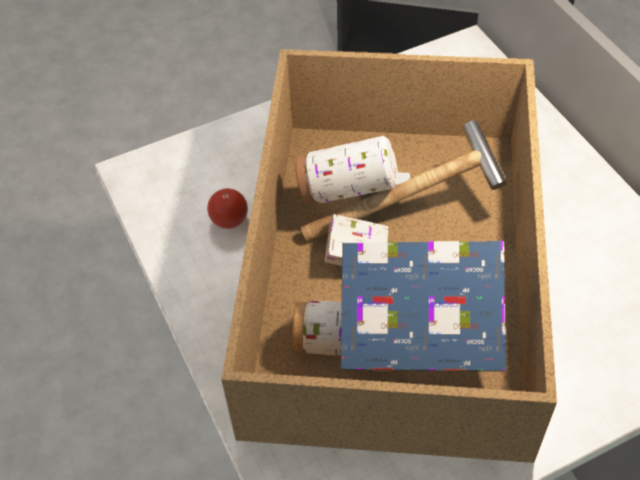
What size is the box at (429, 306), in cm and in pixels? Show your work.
Real size: about 21.0 cm
Endpoints: (342, 306), (504, 306)
Apparent size = 504 - 342 = 162 px
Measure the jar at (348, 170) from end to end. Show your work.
Real size: about 14.9 cm
Endpoints: (298, 182), (395, 160)
Apparent size = sqrt((395 - 298)^2 + (182 - 160)^2) = 99 px
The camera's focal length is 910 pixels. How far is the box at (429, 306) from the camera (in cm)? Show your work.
Distance = focal length * real size / apparent size = 910 * 21.0 / 162 = 118.0 cm
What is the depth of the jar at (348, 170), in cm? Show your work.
Distance = focal length * real size / apparent size = 910 * 14.9 / 99 = 137.0 cm
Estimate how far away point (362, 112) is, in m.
1.54
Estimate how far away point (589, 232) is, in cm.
143.5
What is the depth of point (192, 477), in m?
2.17
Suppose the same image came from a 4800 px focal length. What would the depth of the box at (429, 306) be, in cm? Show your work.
Distance = focal length * real size / apparent size = 4800 * 21.0 / 162 = 622.2 cm
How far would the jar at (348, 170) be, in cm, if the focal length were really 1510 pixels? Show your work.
Distance = focal length * real size / apparent size = 1510 * 14.9 / 99 = 227.3 cm
